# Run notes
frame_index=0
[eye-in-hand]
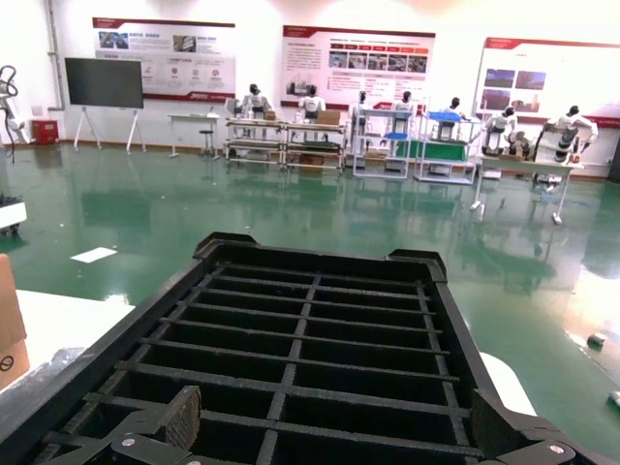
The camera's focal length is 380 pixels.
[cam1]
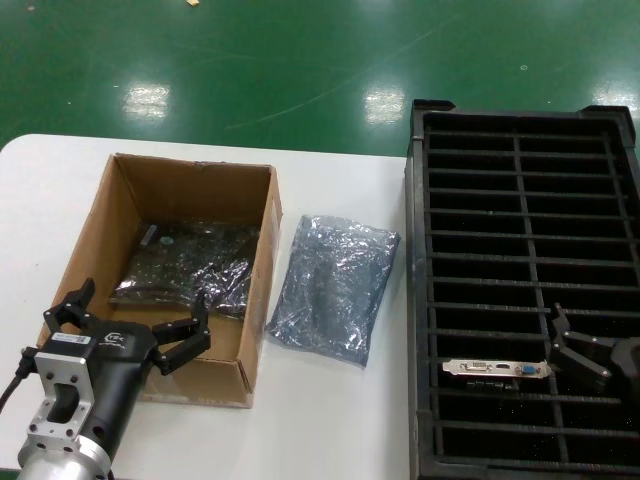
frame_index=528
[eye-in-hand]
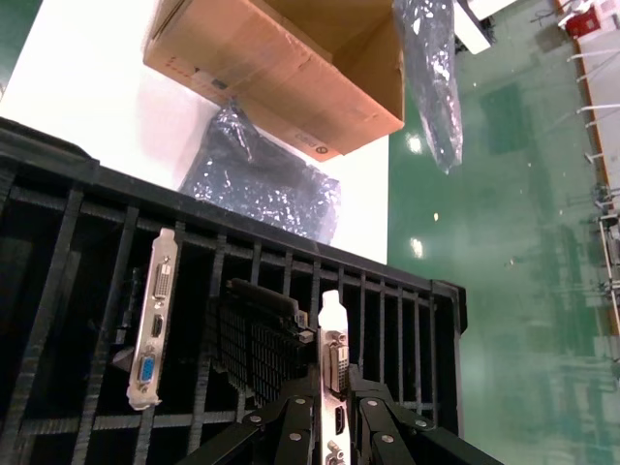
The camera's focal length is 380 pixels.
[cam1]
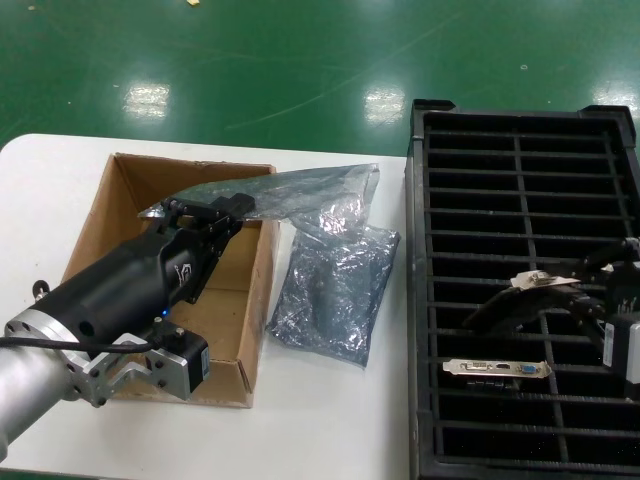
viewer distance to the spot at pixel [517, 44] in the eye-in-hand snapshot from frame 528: 4.5 metres
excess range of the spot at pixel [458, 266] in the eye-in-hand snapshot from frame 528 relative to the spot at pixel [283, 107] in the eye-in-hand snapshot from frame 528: 2.1 metres
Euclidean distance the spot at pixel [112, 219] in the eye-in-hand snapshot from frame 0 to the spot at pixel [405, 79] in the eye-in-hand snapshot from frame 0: 4.9 metres
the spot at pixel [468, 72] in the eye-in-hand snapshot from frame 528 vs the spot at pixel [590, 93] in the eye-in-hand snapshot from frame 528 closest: the spot at pixel [468, 72] in the eye-in-hand snapshot from frame 528
